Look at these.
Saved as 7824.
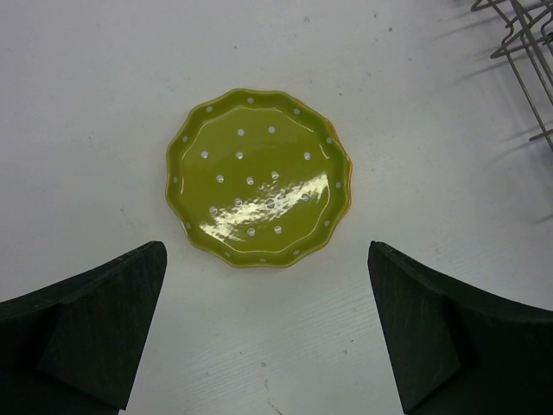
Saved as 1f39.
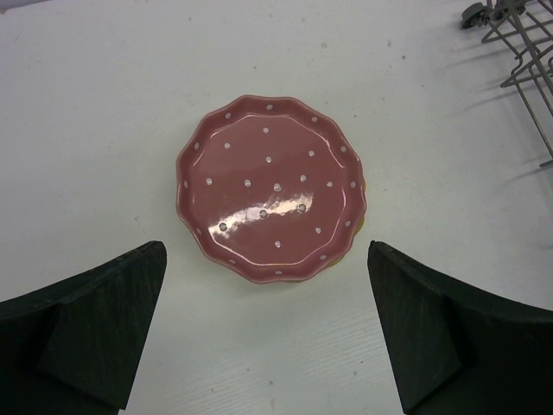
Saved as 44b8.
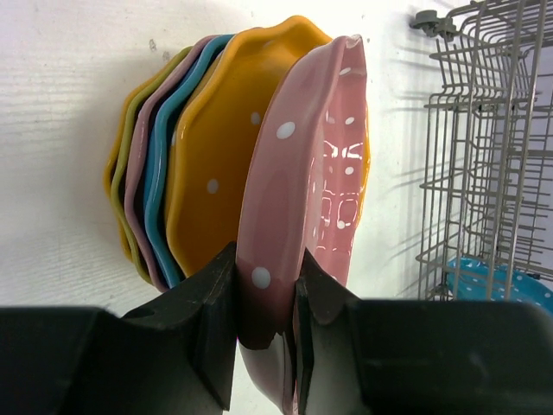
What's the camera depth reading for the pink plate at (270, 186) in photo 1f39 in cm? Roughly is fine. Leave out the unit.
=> 35
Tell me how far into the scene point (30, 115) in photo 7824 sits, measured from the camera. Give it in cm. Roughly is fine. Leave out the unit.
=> 38
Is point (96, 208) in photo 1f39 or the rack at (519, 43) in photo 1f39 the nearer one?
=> point (96, 208) in photo 1f39
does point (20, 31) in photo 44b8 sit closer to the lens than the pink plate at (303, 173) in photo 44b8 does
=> No.
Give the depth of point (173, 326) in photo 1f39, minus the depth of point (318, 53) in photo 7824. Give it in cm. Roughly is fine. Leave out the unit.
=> -6
